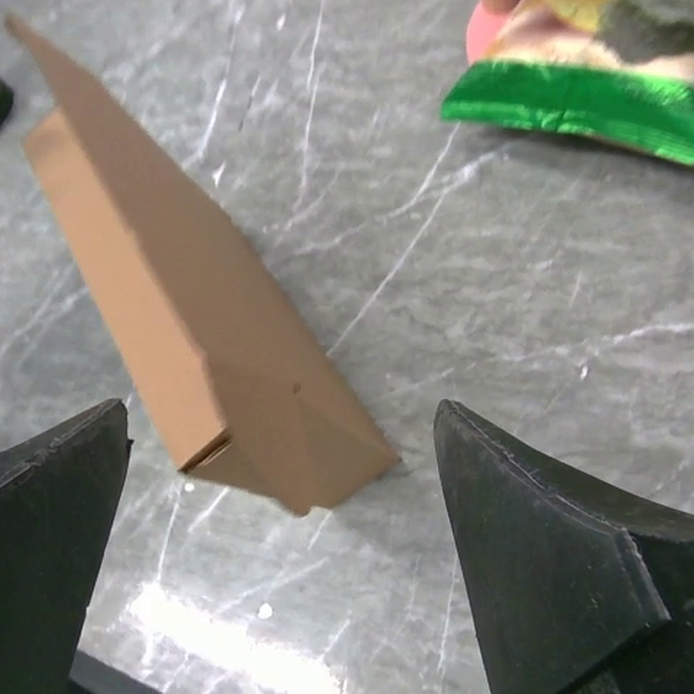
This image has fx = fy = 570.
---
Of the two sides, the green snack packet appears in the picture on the right.
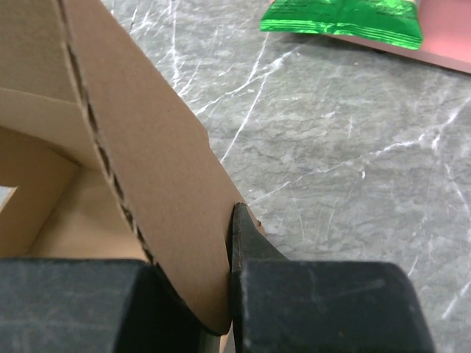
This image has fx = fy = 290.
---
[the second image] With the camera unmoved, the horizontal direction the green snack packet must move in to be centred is left.
